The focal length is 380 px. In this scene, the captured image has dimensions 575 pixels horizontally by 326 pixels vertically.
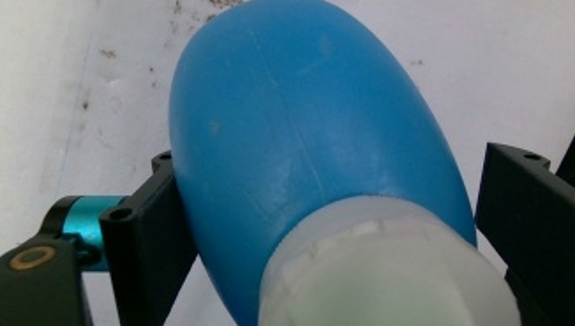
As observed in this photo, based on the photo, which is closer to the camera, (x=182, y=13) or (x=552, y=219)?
(x=552, y=219)

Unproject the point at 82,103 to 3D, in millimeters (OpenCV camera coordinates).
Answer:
(-113, -33, 218)

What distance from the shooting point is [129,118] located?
0.222 metres

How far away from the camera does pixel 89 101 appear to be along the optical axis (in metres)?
0.218

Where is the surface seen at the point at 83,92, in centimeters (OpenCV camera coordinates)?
(-11.2, -3.9, 21.7)

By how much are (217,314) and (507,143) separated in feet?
0.723

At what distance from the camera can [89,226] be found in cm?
7.6

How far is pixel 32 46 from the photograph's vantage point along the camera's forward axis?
0.209 m

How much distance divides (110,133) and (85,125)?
0.044 ft

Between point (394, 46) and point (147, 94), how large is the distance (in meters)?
0.145

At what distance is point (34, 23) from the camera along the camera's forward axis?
207mm

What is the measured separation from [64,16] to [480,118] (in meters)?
0.247

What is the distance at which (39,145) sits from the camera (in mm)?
222

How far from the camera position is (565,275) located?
2.85 inches

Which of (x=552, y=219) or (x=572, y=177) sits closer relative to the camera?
(x=552, y=219)

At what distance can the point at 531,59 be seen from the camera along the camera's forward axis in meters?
0.228

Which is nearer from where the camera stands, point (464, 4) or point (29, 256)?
point (29, 256)
